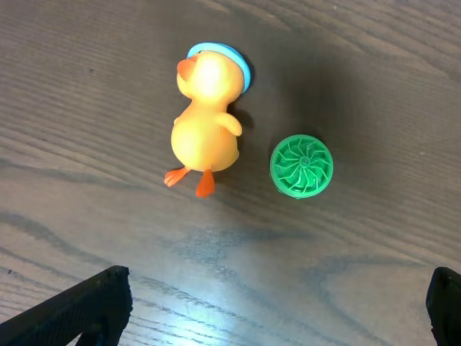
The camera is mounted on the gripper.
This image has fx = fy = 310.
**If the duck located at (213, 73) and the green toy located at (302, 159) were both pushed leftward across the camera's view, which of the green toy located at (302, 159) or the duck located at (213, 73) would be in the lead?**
the duck

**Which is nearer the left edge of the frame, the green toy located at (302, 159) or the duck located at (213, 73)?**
the duck

